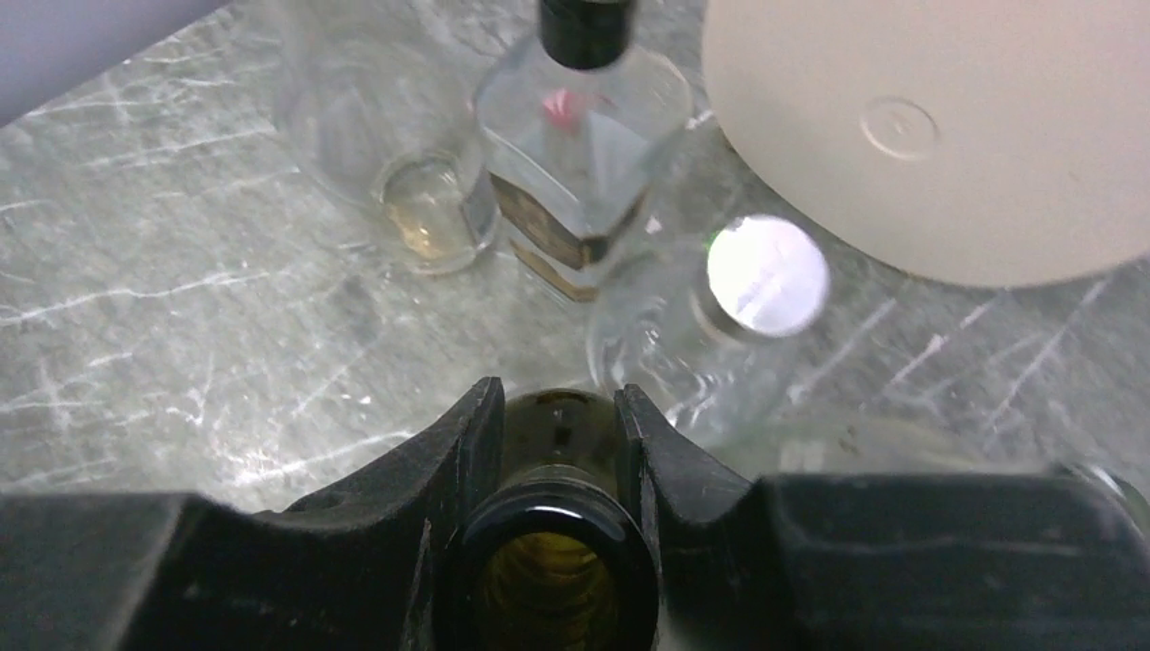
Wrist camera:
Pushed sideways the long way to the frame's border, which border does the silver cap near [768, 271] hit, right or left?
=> left
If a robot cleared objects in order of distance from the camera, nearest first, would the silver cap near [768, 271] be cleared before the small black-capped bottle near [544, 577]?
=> no
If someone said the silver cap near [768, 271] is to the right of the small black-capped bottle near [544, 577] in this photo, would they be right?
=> yes
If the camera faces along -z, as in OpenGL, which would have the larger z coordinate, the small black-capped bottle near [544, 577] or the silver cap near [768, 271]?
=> the small black-capped bottle
